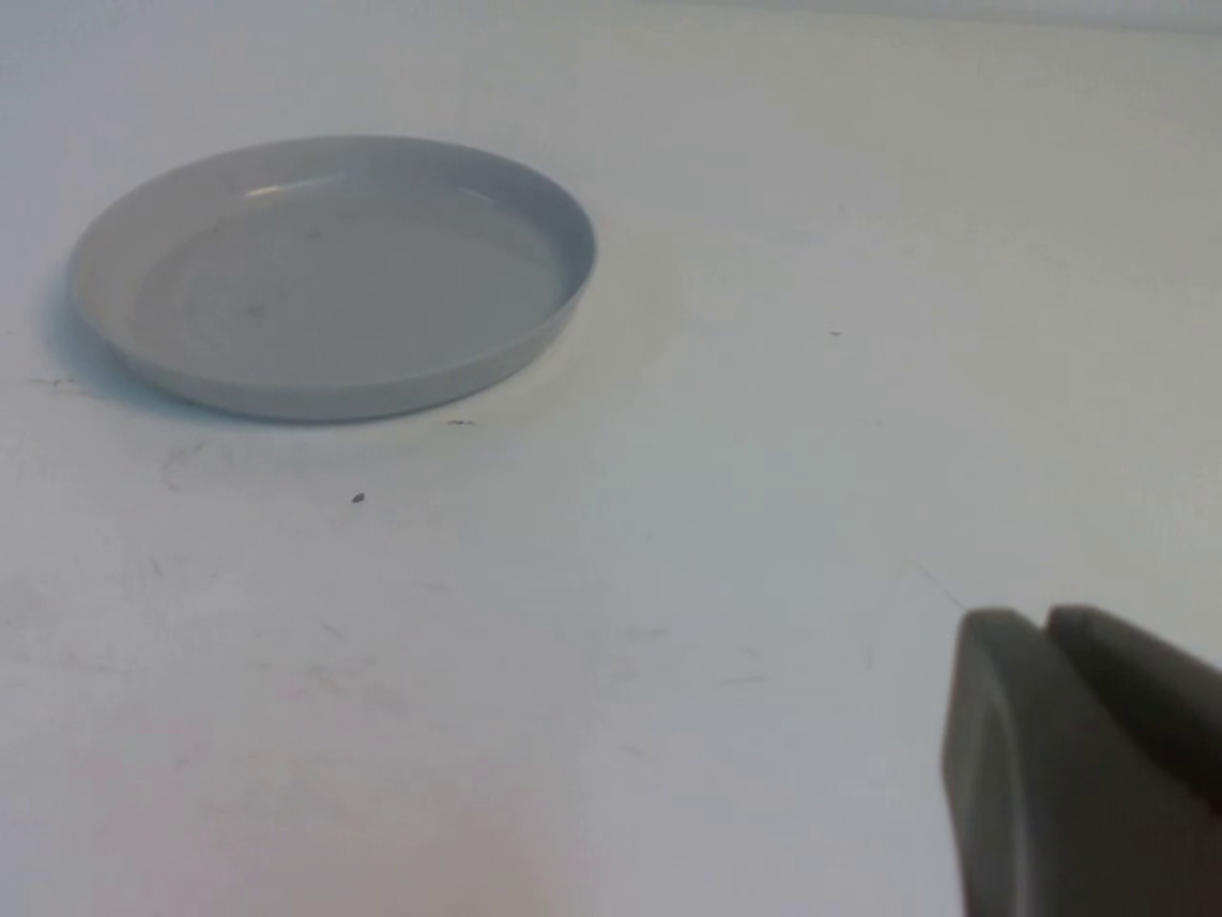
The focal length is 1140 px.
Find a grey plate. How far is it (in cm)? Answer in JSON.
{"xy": [329, 277], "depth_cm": 39.1}
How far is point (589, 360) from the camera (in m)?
0.367
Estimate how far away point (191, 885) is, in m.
0.227
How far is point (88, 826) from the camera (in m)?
0.236
